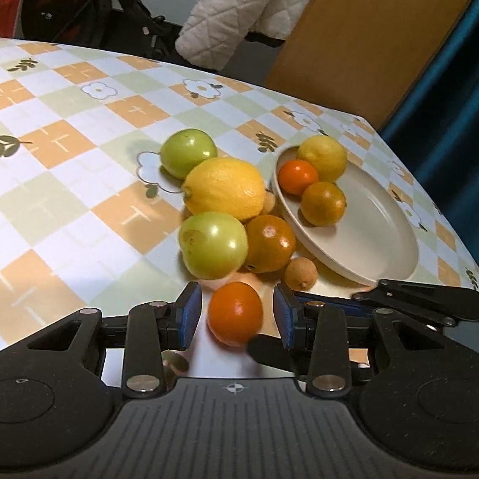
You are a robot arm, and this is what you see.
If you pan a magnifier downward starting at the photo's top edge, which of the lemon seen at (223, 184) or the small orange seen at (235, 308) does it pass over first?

The lemon

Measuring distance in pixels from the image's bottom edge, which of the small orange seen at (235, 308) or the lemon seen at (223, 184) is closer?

The small orange

